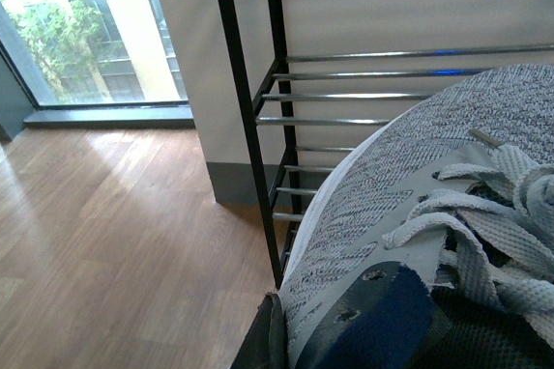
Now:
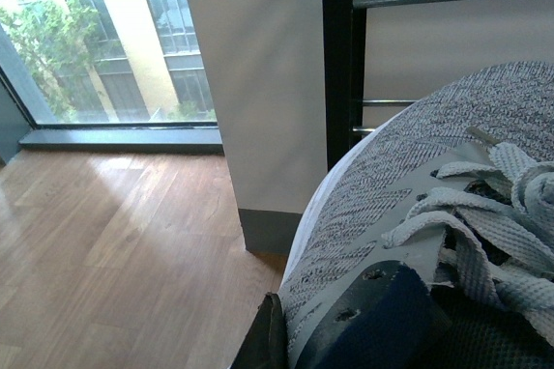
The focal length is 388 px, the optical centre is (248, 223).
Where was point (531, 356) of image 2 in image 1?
on the gripper
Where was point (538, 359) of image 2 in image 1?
on the gripper
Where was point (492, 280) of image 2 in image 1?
on the gripper
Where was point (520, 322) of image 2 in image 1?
on the gripper
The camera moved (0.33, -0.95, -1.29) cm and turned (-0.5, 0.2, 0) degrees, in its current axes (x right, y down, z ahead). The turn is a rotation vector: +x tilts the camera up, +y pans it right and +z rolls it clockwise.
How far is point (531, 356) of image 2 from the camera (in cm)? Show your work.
In image 1: it moves with the camera, so can't triangulate
Depth ≈ 8.1 cm
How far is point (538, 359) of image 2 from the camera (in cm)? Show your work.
In image 1: it moves with the camera, so can't triangulate
Depth ≈ 8.2 cm
